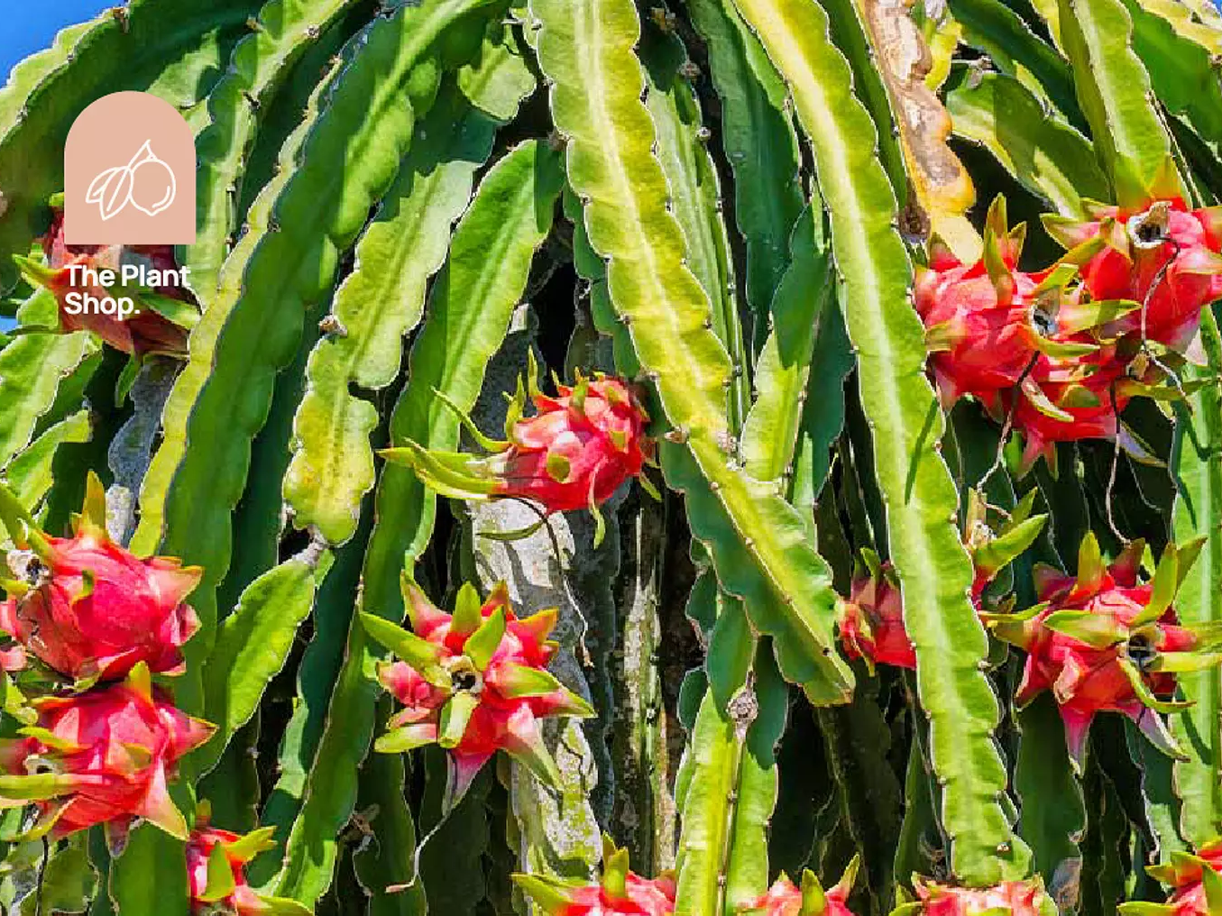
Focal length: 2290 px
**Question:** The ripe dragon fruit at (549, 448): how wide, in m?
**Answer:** Roughly 0.094 metres.

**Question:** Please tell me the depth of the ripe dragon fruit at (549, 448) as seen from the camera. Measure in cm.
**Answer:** Roughly 132.7 centimetres.

